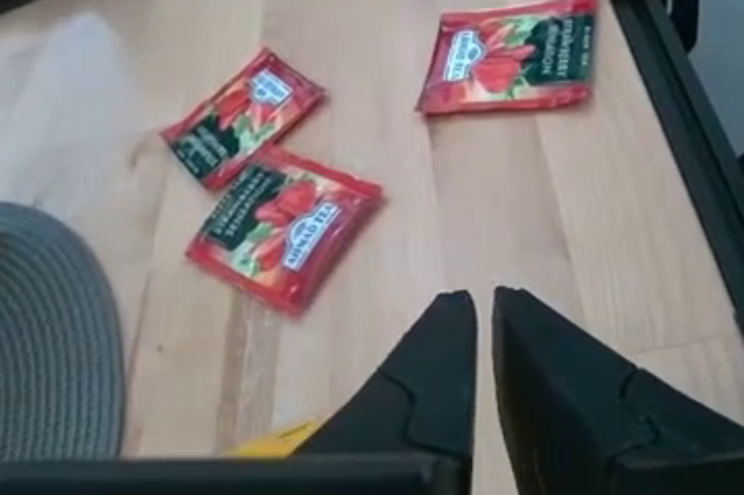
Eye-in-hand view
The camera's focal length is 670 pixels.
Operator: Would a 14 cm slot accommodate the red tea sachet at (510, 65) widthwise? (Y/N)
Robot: Y
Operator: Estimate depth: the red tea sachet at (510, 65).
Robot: 29.5 cm
